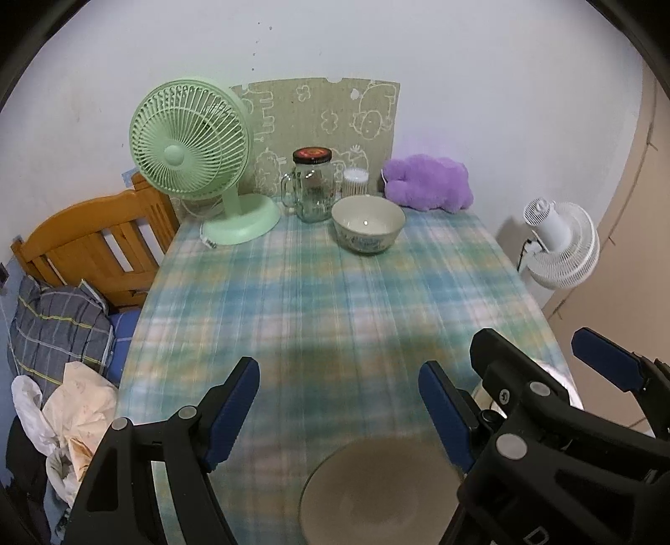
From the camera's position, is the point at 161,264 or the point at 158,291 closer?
the point at 158,291

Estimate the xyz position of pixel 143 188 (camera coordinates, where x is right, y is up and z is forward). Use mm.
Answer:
(-465, 249, 450)

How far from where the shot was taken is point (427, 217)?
1.754ft

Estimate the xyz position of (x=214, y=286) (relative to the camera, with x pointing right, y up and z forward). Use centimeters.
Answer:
(-20.4, 1.0, 39.1)

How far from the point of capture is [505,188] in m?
0.61

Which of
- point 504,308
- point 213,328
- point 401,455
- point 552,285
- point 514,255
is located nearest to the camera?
point 401,455

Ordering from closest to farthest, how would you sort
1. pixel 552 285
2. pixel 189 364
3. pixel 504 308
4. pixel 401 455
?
pixel 401 455 < pixel 189 364 < pixel 504 308 < pixel 552 285

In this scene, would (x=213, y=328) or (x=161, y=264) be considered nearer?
(x=213, y=328)

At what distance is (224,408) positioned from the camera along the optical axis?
7.9 centimetres

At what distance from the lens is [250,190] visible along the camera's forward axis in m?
0.56

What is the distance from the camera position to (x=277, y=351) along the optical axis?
12.68 inches

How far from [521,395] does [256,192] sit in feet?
2.09

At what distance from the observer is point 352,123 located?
47.4cm

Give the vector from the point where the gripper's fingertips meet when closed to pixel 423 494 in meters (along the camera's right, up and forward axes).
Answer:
(0.069, -0.127, 0.021)

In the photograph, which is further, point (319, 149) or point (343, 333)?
point (319, 149)

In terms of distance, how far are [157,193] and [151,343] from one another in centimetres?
38.3

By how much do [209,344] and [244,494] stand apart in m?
0.20

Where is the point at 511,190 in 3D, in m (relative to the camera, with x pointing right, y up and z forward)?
(0.535, 0.316, 0.617)

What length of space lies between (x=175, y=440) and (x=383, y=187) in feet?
2.12

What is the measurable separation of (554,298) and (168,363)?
5.161 ft

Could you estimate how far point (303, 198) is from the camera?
46.0 centimetres

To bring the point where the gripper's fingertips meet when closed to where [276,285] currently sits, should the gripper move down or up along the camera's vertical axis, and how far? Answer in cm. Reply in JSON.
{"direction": "up", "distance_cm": 4.6}

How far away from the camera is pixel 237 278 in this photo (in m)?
0.40

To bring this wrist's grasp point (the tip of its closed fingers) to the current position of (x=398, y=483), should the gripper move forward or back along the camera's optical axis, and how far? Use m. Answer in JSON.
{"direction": "forward", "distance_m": 0.028}

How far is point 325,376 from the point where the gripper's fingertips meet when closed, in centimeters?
18.5

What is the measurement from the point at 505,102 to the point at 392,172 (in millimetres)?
383

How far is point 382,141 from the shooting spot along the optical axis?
20.05 inches
